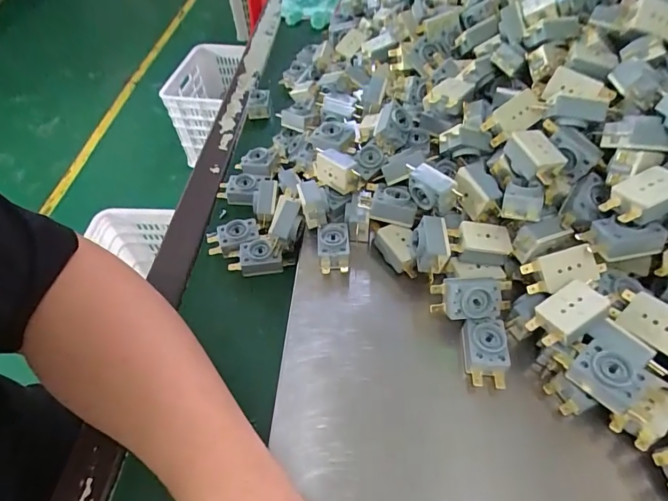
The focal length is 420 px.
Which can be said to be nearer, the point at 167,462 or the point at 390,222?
the point at 167,462

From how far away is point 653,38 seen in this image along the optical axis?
12.57 inches

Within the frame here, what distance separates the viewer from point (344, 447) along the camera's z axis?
10.50 inches

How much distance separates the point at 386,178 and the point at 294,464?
0.231m

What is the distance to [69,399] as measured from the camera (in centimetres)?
27.5

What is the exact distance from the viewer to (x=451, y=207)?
33.2 cm

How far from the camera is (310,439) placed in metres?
0.269

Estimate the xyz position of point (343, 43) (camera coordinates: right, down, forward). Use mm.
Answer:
(12, -275, 556)

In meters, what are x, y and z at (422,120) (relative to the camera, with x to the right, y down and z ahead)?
(0.085, -0.125, 0.401)

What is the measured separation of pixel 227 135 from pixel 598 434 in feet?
1.527

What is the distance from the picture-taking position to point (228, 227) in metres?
0.391

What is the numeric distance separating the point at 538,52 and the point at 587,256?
195mm

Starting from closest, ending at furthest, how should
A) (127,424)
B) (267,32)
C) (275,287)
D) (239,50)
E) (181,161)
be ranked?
(127,424)
(275,287)
(267,32)
(239,50)
(181,161)

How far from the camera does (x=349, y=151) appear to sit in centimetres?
40.2

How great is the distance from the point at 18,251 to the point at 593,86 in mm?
428

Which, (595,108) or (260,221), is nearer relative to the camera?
(595,108)

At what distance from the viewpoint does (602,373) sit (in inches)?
10.01

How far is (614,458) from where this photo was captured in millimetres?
276

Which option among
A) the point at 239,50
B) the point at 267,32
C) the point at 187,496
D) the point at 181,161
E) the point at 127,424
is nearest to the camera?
the point at 187,496

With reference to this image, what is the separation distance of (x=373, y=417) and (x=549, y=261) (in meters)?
0.162

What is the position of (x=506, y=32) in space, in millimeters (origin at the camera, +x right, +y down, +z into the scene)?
(167, -211, 406)

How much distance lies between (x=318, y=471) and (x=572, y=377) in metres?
0.171
